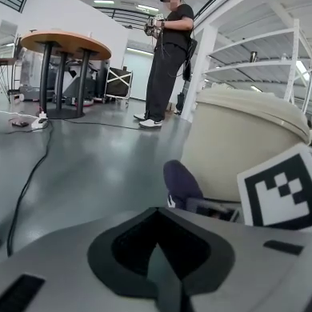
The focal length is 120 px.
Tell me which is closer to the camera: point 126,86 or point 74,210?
point 74,210

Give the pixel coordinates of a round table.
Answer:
[66,45]

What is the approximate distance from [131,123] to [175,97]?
4.937 meters

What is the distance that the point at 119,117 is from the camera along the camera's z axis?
1.516m

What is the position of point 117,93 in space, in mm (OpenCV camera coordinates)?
(-806, -1325, 2294)

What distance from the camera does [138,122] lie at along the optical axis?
4.892 ft

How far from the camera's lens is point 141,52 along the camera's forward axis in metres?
4.136

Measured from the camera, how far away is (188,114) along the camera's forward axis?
262.5 cm

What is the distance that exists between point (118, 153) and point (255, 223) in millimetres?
690

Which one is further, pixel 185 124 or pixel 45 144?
pixel 185 124

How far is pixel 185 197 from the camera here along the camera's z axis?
21.4 cm

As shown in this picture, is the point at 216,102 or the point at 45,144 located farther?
the point at 45,144

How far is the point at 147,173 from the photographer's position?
0.586 metres

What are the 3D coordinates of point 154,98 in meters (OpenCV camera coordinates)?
(-0.022, -0.667, 1.296)

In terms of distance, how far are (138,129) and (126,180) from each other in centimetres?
82.3

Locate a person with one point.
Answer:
(166, 61)

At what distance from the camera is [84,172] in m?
0.470

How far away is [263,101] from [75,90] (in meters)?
2.132

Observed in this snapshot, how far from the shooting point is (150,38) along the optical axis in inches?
132.09
